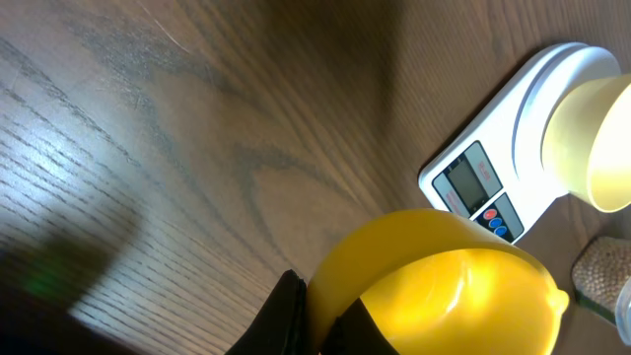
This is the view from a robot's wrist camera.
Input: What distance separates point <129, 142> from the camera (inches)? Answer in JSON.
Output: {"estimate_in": 7.3}
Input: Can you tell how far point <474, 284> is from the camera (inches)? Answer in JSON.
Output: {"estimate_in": 4.5}
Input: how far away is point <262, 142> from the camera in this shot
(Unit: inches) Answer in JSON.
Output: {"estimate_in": 8.6}
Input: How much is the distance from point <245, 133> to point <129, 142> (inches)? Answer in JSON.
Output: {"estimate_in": 2.7}
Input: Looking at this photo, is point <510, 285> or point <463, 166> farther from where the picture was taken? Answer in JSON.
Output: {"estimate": "point <463, 166>"}
